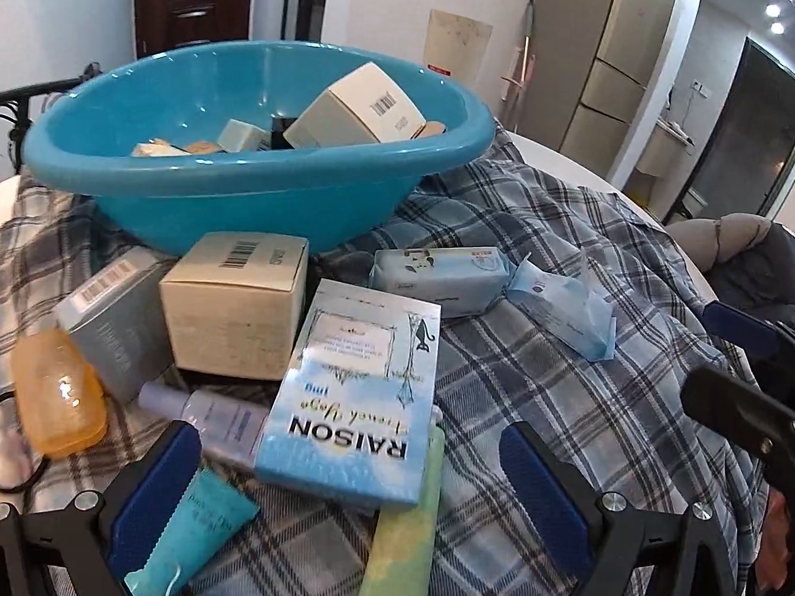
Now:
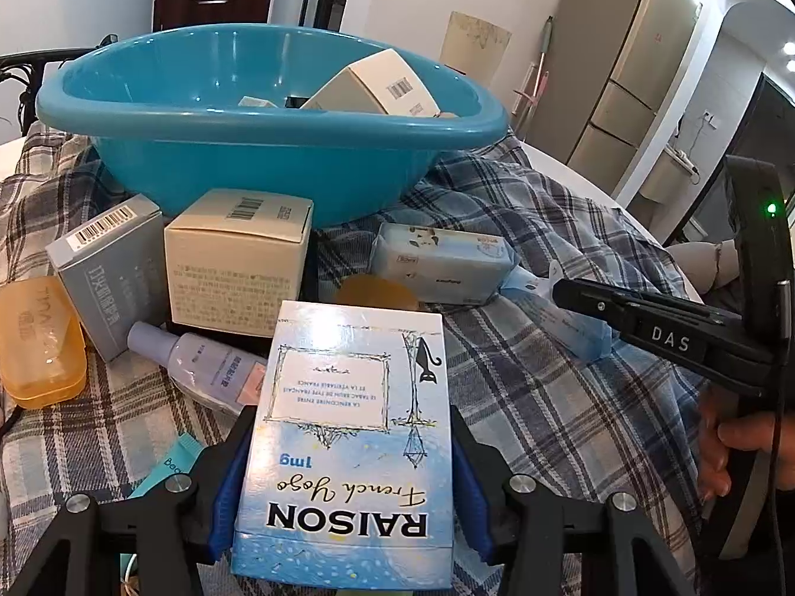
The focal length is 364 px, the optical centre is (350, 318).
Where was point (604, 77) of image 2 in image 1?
[590, 56]
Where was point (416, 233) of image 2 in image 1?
[411, 256]
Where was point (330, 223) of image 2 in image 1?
[327, 248]
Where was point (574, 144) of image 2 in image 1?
[566, 126]
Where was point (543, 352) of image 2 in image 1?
[544, 357]
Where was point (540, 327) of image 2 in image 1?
[543, 329]
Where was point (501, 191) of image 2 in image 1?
[495, 192]
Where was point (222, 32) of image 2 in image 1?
[202, 54]
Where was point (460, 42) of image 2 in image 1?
[442, 40]
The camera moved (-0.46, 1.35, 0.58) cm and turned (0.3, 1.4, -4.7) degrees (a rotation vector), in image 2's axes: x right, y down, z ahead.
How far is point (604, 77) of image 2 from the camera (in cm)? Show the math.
Same point in image 1: (590, 56)
Lens distortion: too large to triangulate
Estimated depth ≈ 101.9 cm
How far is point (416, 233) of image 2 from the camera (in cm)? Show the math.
Same point in image 1: (411, 256)
Lens distortion: small
Corrected for the turn = (411, 256) rotated by (-0.3, -1.4, 4.7) degrees = (407, 263)
Parallax in y = 263 − 233 = 30 px
Pixels from centre = 263 − 318 = -55 px
Depth = (focal length × move down − pixels from centre × move ahead) / parallax = (364 × 1.35 − (-55) × 0.58) / 30 = (491.4 − (-31.9)) / 30 = 523.3 / 30 = 17.4 cm
